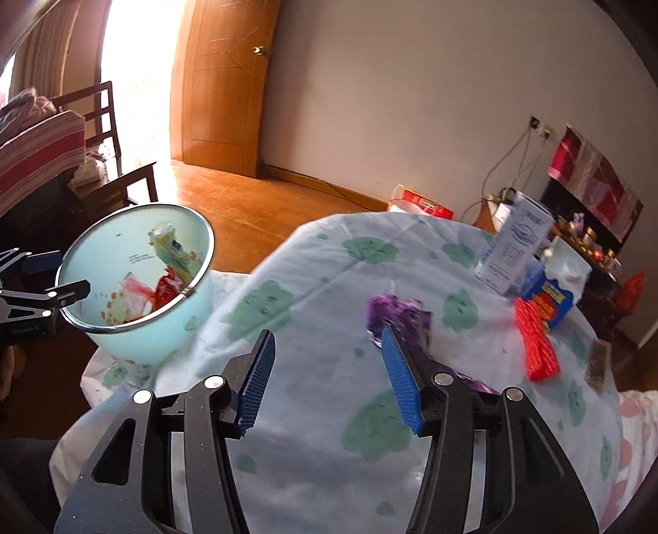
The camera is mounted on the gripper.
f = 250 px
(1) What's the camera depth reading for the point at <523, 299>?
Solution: 0.271 m
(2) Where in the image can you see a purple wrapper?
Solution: <401, 312>
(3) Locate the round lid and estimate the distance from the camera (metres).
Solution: This image doesn't seem to have a round lid in it.
